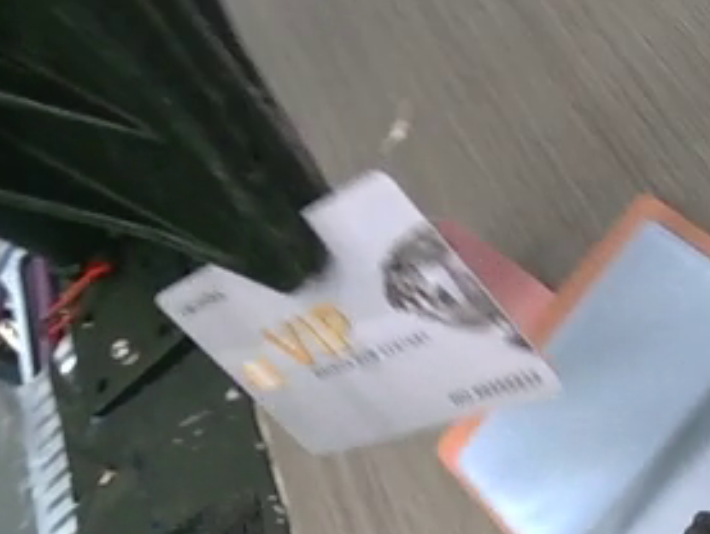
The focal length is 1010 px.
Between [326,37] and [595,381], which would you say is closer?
[595,381]

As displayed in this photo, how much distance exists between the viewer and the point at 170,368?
426 mm

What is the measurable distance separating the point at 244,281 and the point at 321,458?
0.513 feet

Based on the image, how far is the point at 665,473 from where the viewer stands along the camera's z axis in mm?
254

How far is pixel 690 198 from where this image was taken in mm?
295

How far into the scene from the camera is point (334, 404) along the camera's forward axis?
0.220 m

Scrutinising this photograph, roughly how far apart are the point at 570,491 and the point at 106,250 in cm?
27.2

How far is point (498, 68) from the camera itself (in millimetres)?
370

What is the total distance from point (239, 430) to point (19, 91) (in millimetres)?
220

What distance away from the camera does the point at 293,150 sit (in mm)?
188

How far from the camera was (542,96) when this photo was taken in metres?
0.351

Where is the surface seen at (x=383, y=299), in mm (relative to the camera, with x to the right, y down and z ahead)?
(6, 6, 193)

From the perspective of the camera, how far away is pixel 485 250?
13.29 inches

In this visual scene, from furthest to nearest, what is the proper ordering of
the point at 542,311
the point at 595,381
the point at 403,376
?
the point at 542,311
the point at 595,381
the point at 403,376

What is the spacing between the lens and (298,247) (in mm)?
189

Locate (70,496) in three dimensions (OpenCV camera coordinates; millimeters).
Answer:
(-120, 98, 432)

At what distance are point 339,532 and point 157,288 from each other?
0.155 m

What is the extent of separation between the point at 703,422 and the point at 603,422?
0.030 m

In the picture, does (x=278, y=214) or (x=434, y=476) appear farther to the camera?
(x=434, y=476)

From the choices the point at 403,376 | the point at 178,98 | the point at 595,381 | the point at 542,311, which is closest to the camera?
the point at 178,98

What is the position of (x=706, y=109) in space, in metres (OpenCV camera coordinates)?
(0.107, -0.048, 0.304)

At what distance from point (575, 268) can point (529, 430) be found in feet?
0.183
